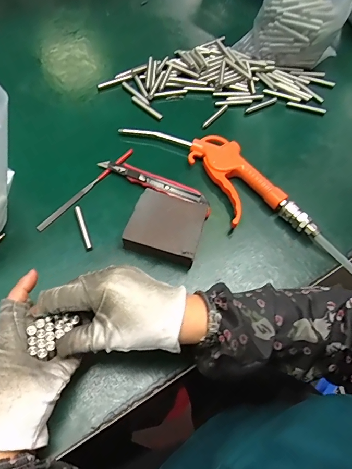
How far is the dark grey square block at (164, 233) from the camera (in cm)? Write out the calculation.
Edge pixels: (131, 215), (200, 237)
Actual size across the view ≈ 8.2 cm
Apparent size = sqrt((200 - 131)^2 + (237 - 215)^2) = 72 px
Focal length ≈ 350 px
Distance = focal length * actual size / apparent size = 350 * 8.2 / 72 = 39.9 cm
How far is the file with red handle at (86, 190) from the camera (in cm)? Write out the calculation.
Edge pixels: (37, 230), (133, 150)
Actual size across the view ≈ 15.1 cm
Apparent size = sqrt((133 - 37)^2 + (230 - 150)^2) = 125 px
Distance = focal length * actual size / apparent size = 350 * 15.1 / 125 = 42.3 cm
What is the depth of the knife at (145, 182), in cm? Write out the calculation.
Edge pixels: (99, 162), (207, 202)
Actual size across the view ≈ 14.2 cm
Apparent size = sqrt((207 - 99)^2 + (202 - 162)^2) = 115 px
Distance = focal length * actual size / apparent size = 350 * 14.2 / 115 = 43.2 cm
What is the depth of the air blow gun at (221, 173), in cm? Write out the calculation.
Edge pixels: (118, 130), (319, 234)
Actual size across the view ≈ 28.4 cm
Apparent size = sqrt((319 - 118)^2 + (234 - 130)^2) = 226 px
Distance = focal length * actual size / apparent size = 350 * 28.4 / 226 = 44.0 cm
